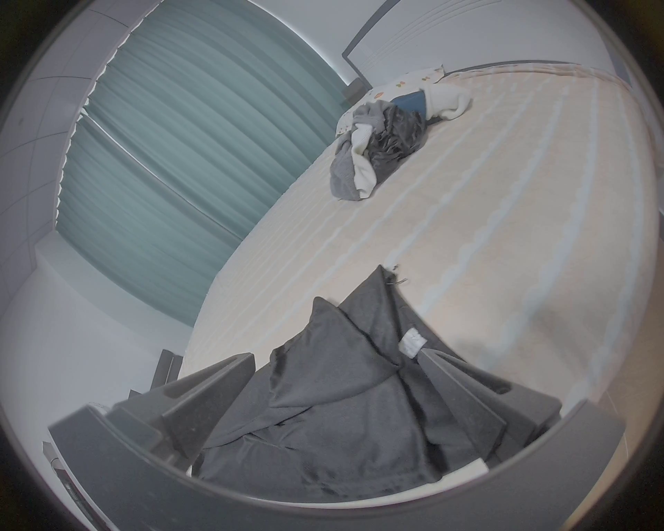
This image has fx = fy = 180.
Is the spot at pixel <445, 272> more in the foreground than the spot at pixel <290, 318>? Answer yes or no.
Yes.
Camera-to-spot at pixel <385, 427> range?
0.108m.
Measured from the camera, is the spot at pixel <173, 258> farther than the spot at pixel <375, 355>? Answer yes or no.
Yes.
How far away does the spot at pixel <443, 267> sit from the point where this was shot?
0.167m.
